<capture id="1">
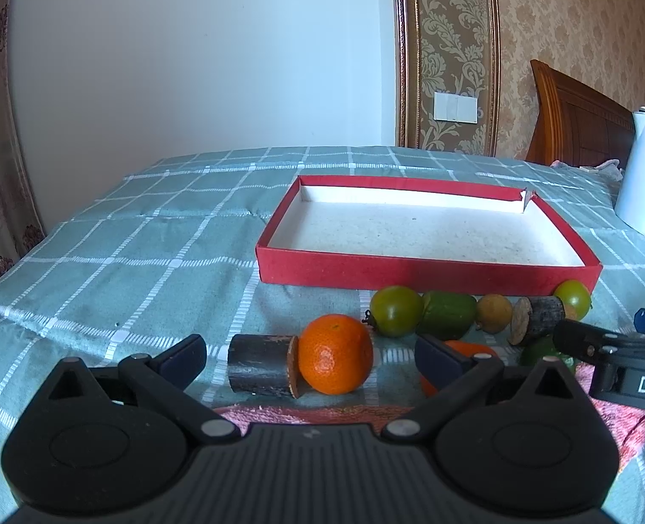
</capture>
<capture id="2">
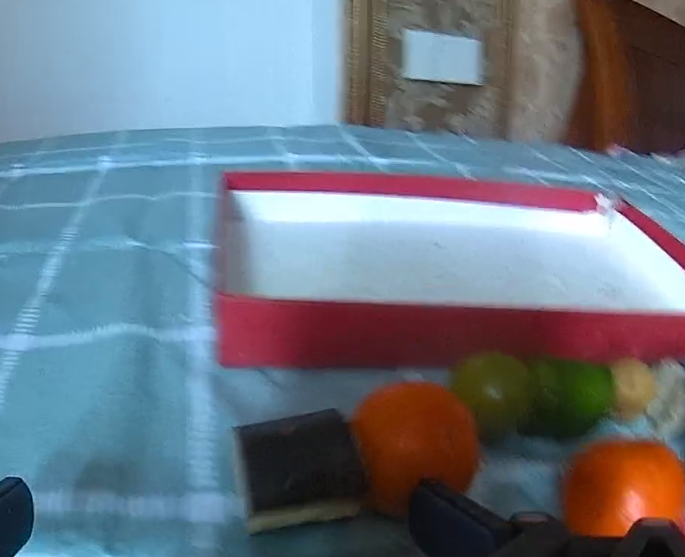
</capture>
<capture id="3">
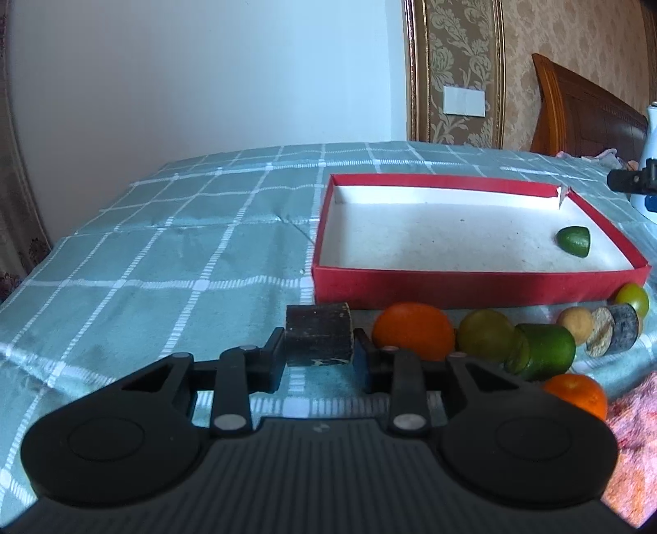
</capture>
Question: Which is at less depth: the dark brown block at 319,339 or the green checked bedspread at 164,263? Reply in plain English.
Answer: It looks like the dark brown block is nearer.

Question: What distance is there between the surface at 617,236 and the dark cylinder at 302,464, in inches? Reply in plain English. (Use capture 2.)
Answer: Roughly 15.2 inches.

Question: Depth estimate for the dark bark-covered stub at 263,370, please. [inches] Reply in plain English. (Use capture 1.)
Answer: It's 5.9 inches away.

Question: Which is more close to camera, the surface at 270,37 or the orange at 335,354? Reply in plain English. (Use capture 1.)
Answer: The orange at 335,354, I think.

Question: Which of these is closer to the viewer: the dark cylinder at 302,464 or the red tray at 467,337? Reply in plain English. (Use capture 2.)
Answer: The dark cylinder is closer to the camera.

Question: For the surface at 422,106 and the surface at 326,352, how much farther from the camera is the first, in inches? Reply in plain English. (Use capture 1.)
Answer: It's 27.1 inches deeper.

